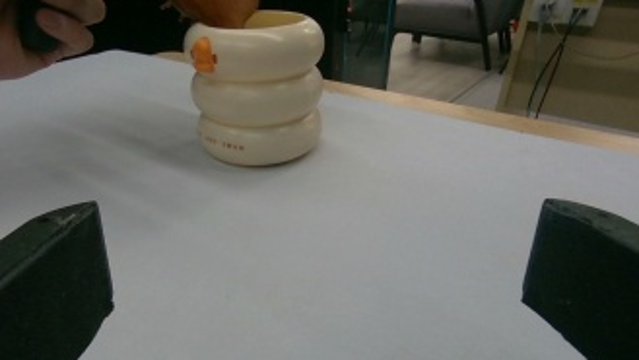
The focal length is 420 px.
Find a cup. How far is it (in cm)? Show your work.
Pixel: (259, 86)
Edge pixels: (191, 88), (321, 88)
Apparent span = 321 - 191 = 130 px
Real span ~ 9.9 cm
Distance from the camera = focal length * real span / apparent span = 420 * 9.9 / 130 = 32.0 cm
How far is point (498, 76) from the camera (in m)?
2.934
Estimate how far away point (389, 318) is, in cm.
20.5
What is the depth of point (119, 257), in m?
0.247
